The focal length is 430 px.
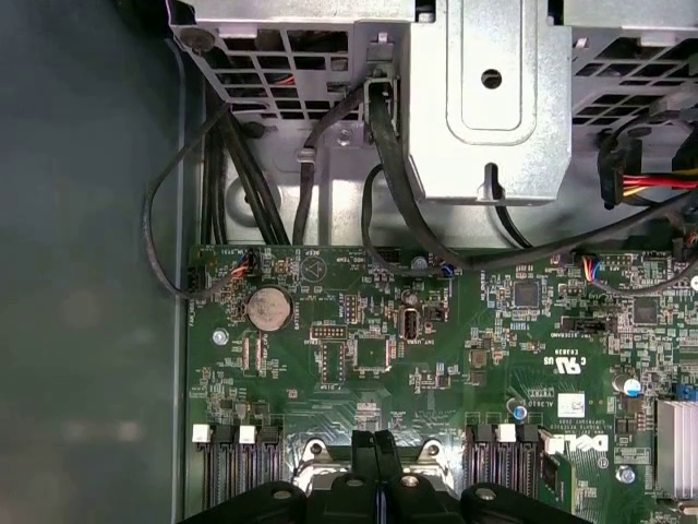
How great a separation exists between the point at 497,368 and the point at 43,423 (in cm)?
17.9

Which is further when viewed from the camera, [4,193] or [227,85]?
[227,85]

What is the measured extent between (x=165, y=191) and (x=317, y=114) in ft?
0.259

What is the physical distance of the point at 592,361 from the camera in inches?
8.12

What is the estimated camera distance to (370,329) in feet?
0.677

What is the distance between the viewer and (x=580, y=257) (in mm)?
192

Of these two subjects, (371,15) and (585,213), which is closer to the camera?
(371,15)

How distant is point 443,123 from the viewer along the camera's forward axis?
0.412 feet

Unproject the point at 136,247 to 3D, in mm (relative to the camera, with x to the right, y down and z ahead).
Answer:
(-81, -8, 163)

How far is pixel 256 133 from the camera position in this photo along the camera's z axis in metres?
0.222

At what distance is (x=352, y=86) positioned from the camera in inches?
6.88

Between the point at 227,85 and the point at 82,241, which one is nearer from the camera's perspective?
the point at 82,241

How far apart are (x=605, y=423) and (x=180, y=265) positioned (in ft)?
0.708

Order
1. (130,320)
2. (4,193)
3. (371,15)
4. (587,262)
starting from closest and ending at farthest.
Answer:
(4,193) < (371,15) < (130,320) < (587,262)

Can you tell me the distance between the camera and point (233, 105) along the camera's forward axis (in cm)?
19.9

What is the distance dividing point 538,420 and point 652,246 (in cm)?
10.3

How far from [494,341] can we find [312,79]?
0.143 meters

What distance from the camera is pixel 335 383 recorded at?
20.6cm

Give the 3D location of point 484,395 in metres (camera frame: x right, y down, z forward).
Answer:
(0.065, 0.061, 0.206)

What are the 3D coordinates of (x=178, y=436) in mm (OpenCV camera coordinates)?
(-80, 79, 201)

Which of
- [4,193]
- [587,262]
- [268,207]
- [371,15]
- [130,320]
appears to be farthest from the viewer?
[268,207]

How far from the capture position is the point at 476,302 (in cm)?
20.7

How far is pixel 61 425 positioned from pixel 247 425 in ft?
0.315
